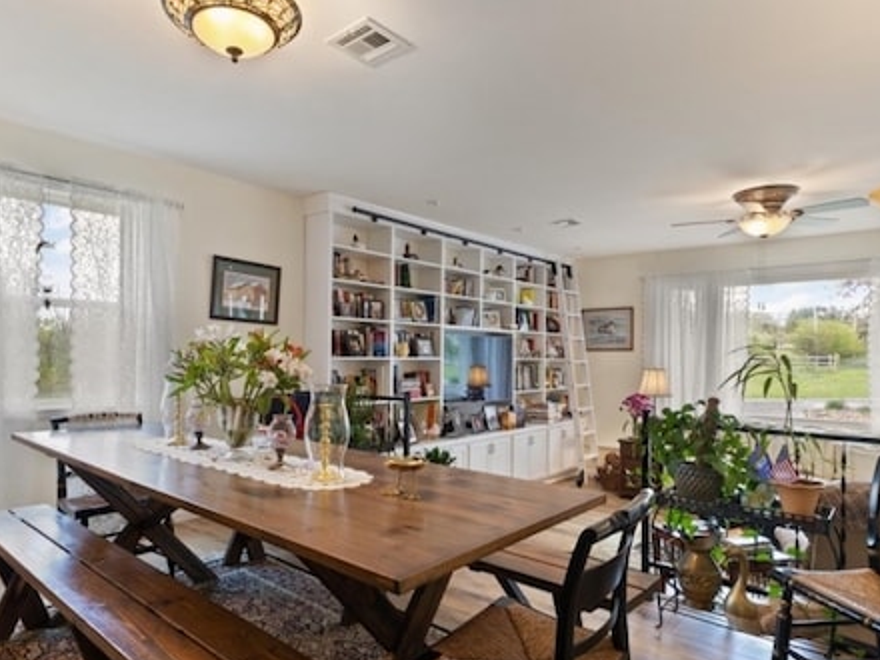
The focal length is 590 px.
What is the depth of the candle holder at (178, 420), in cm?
257.6
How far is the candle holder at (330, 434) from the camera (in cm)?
194.9
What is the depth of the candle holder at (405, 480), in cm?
180.8
